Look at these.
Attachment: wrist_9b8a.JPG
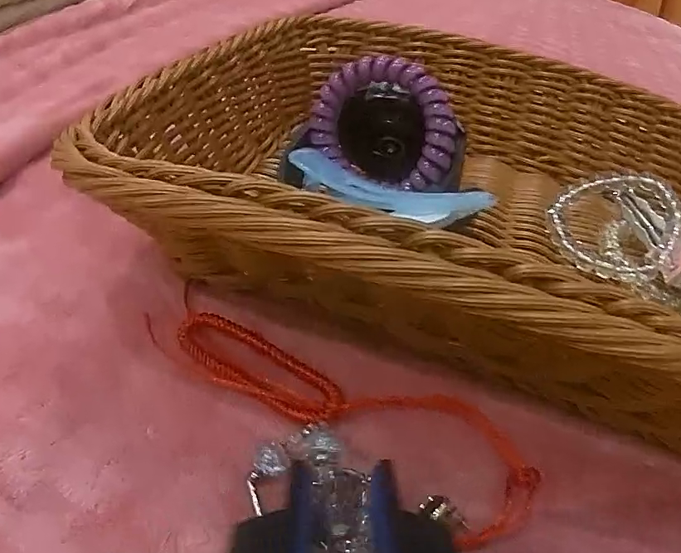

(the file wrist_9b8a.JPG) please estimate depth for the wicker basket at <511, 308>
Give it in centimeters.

9.8 cm

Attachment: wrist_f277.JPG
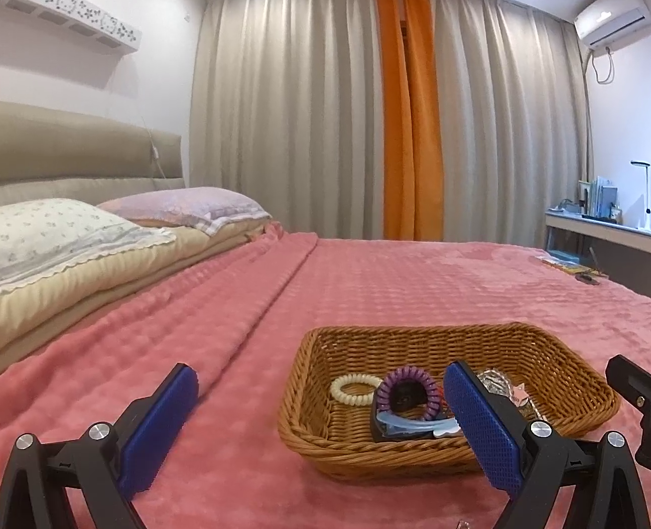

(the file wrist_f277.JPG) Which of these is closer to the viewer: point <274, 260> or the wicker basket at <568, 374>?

the wicker basket at <568, 374>

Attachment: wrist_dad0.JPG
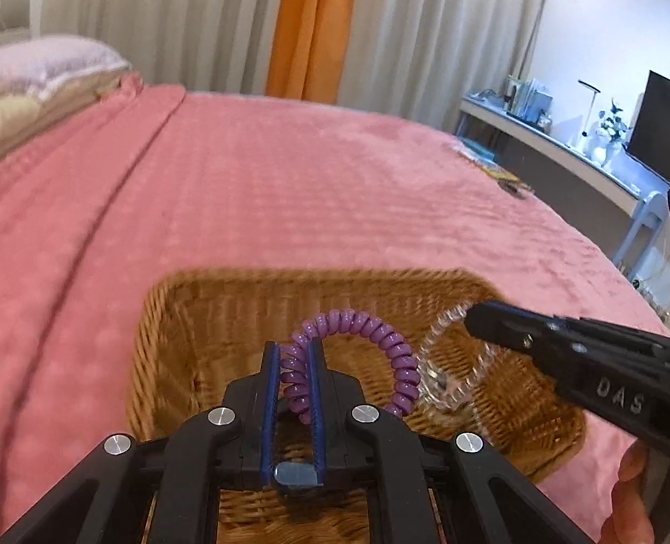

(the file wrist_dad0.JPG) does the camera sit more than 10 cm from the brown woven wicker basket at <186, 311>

yes

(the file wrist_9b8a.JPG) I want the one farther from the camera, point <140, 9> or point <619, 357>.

point <140, 9>

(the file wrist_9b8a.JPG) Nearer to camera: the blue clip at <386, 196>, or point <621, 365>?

point <621, 365>

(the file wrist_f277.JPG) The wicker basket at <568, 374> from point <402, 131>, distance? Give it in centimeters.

195.1 cm

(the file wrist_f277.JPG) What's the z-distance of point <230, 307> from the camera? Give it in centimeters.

51.8 cm

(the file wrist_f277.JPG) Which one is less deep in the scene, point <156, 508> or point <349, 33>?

point <156, 508>

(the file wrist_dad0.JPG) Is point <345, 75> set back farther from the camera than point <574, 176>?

yes

